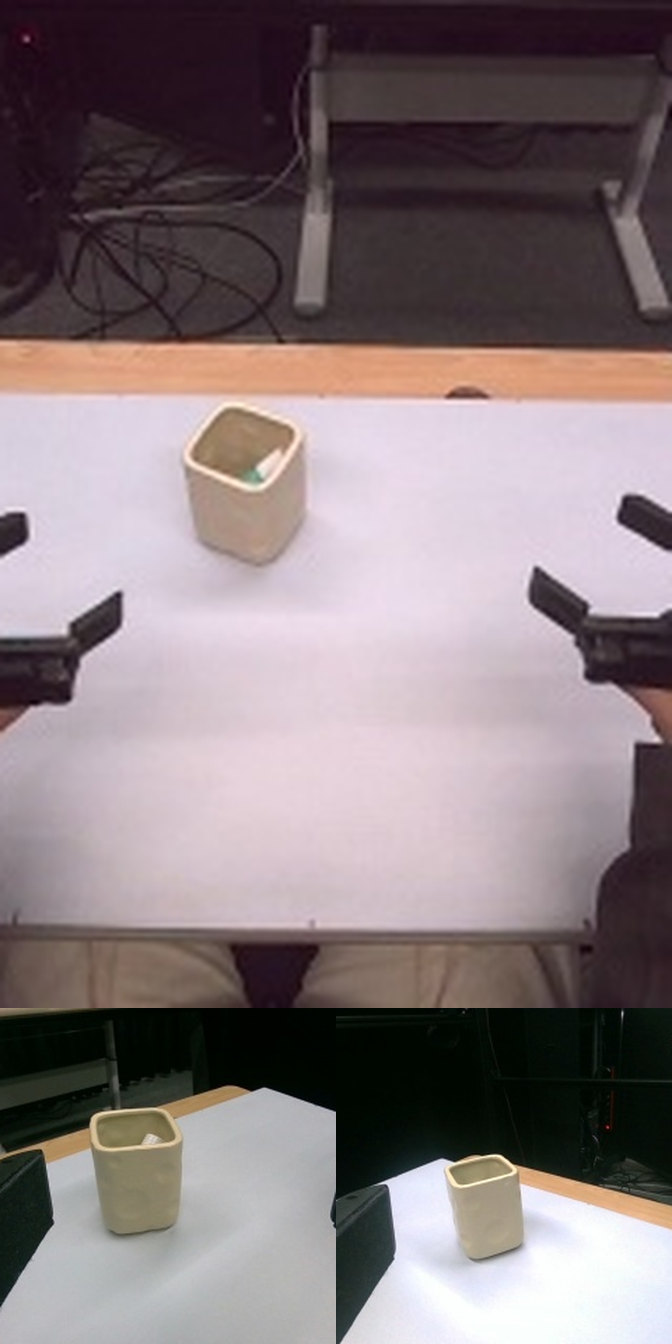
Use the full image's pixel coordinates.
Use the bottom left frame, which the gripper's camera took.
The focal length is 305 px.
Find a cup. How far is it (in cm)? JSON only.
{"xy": [136, 1171], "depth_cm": 27.2}
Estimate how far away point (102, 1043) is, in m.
2.228
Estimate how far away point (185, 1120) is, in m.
0.561
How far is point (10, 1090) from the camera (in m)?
1.601
